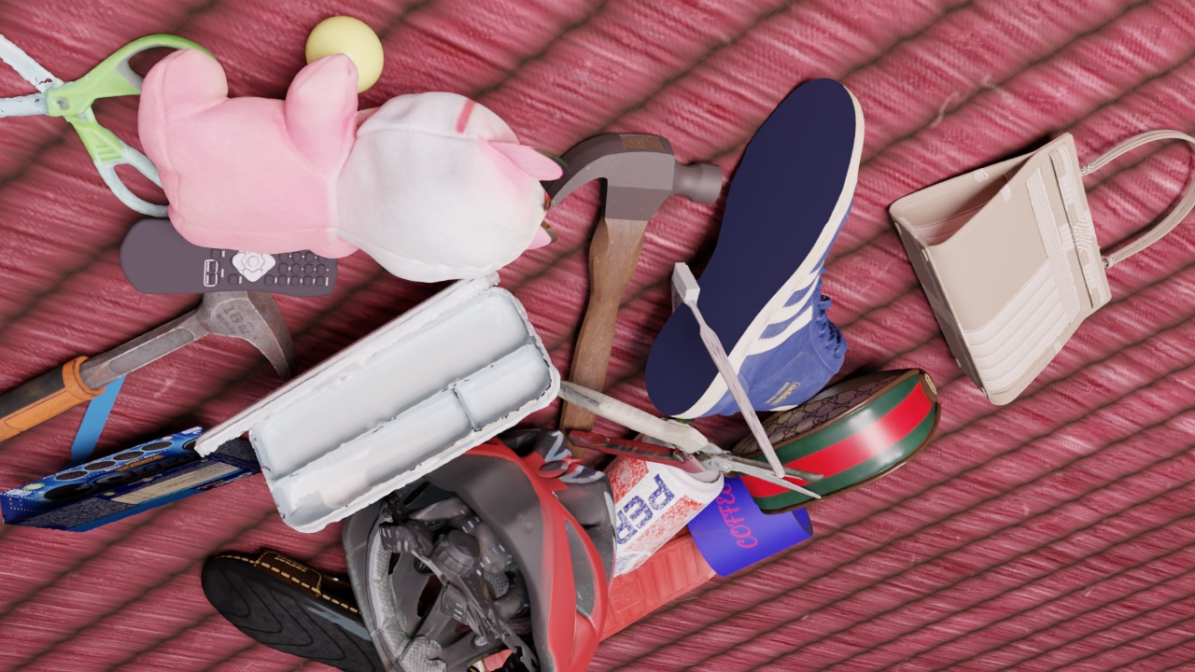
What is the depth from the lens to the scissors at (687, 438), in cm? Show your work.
Edge pixels: (559, 393), (819, 480)
Actual size parallel to the image plane ≈ 19.2 cm
Size in the image = √((819 - 559)² + (480 - 393)²) = 274 px
Focal length ≈ 860 px
Distance = focal length · actual size / size in the image = 860 · 19.2 / 274 = 60.3 cm
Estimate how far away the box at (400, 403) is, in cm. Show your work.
Edge pixels: (198, 452), (497, 277)
Actual size parallel to the image plane ≈ 21.5 cm
Size in the image = √((497 - 198)² + (452 - 277)²) = 346 px
Distance = focal length · actual size / size in the image = 860 · 21.5 / 346 = 53.4 cm
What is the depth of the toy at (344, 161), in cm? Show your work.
Edge pixels: (139, 106), (562, 175)
Actual size parallel to the image plane ≈ 23.0 cm
Size in the image = √((562 - 139)² + (175 - 106)²) = 429 px
Distance = focal length · actual size / size in the image = 860 · 23.0 / 429 = 46.1 cm
